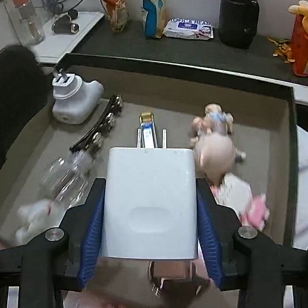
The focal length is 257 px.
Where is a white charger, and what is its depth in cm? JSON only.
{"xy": [151, 199], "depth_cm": 10.1}
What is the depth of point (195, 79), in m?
0.28
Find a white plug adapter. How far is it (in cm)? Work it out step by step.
Pixel: (74, 103)
Edges: (69, 125), (80, 76)
Size in the image = √((80 - 69)² + (125 - 76)²) = 50 px
Physical size ≈ 6.0 cm
Distance = focal length · physical size / size in the image = 257 · 6.0 / 50 = 30.8 cm
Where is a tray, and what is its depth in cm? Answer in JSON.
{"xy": [289, 153], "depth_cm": 21.1}
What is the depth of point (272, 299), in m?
0.05
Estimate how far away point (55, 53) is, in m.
0.93
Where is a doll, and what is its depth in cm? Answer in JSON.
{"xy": [214, 145], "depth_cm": 22.1}
